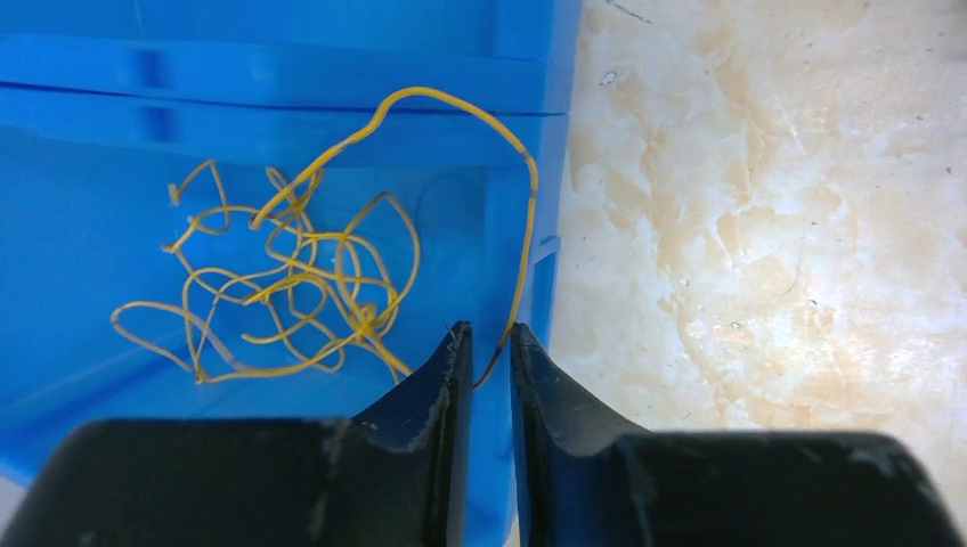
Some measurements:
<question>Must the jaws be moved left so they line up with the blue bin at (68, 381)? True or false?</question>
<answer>true</answer>
